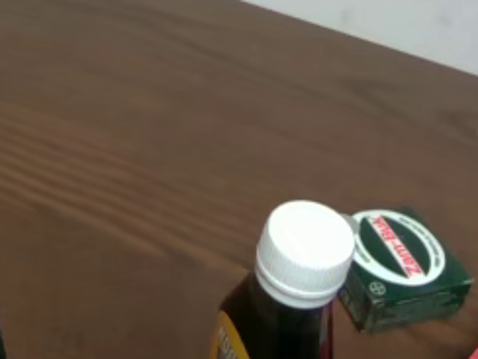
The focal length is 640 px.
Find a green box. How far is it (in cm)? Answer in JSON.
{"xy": [408, 285], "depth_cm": 31.5}
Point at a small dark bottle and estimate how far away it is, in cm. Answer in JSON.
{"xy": [269, 358], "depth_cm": 20.8}
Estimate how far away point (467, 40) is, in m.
0.59
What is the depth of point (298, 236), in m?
0.20
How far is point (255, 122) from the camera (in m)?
0.46
